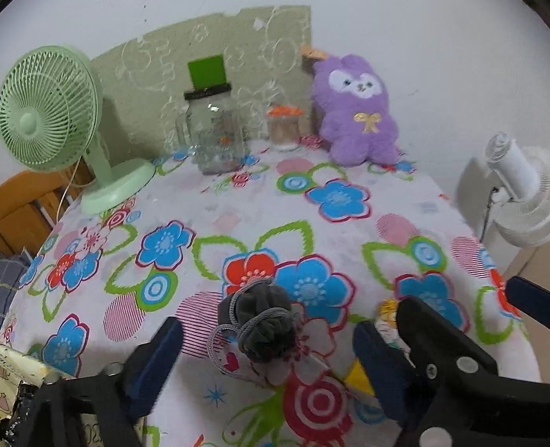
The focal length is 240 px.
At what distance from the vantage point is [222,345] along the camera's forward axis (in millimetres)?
167

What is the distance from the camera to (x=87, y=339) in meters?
0.169

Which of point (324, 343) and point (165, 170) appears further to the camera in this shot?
point (165, 170)

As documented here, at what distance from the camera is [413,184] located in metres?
0.321

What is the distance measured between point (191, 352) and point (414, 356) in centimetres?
16.3

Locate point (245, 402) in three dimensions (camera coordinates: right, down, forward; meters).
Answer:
(-0.019, 0.122, 0.132)

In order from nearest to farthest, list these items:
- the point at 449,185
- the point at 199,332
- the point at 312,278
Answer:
1. the point at 199,332
2. the point at 312,278
3. the point at 449,185

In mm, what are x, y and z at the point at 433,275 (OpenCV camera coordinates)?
(157, 45, 199)

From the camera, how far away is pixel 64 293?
21.5 centimetres

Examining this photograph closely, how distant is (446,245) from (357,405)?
200 mm

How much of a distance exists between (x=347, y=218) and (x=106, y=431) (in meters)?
0.275

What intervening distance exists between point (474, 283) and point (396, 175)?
210 millimetres

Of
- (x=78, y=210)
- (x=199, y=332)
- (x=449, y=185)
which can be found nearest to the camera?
(x=199, y=332)

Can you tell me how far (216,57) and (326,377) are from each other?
0.386 m

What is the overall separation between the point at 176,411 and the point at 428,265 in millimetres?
261

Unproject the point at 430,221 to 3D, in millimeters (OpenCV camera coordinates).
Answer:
(193, -8, 257)

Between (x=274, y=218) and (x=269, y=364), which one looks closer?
(x=269, y=364)

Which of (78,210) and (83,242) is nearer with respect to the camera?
(83,242)

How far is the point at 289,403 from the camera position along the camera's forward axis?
0.427ft

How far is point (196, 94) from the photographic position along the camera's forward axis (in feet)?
0.970

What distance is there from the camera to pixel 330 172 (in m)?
0.353

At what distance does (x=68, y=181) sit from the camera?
43.9cm

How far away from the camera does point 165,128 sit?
17.85 inches
